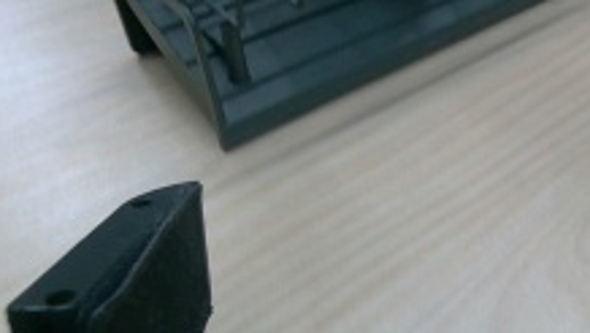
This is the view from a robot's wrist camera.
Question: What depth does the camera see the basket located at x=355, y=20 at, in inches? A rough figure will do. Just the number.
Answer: 11

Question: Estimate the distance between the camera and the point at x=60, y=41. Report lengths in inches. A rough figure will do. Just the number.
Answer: 13

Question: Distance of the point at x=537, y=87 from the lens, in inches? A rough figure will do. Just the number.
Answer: 10

